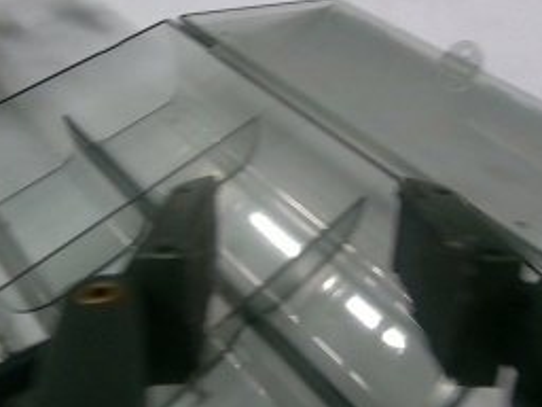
Where along the depth axis is the spot at pixel 384,238, counting from the camera? Reply in plain English. About 18.5 cm from the camera.
Could you estimate how far the spot at pixel 151,124 is from the camera? Reply in plain English. The depth is 22.7 cm.
Does the spot at pixel 441,30 sit beyond the 12 cm mark from the camera? Yes or no? yes
the spot at pixel 308,66 vs the spot at pixel 206,138, which is further away
Reply in plain English. Farther: the spot at pixel 308,66
Let me know the depth of the spot at pixel 68,340. Reply in plain English. It's about 6.1 cm away.
i need the depth for the spot at pixel 242,210
Reply in plain English. 19.6 cm or so.
Please estimate how far the spot at pixel 151,124 lies from the spot at pixel 384,238. Reply in plain English. The distance is about 12.5 cm.
